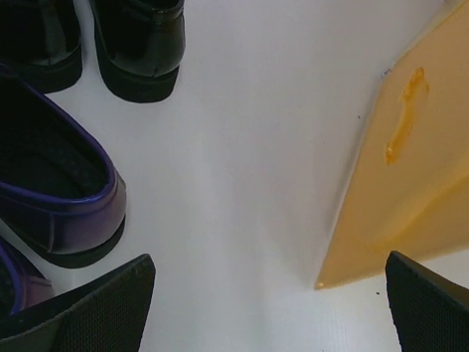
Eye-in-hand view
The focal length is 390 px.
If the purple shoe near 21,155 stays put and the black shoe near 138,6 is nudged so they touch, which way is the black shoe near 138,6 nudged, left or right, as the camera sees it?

left

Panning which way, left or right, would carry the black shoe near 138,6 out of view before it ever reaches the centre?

right

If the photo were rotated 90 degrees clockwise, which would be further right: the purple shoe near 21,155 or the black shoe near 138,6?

the black shoe

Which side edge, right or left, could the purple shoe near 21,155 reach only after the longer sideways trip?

right

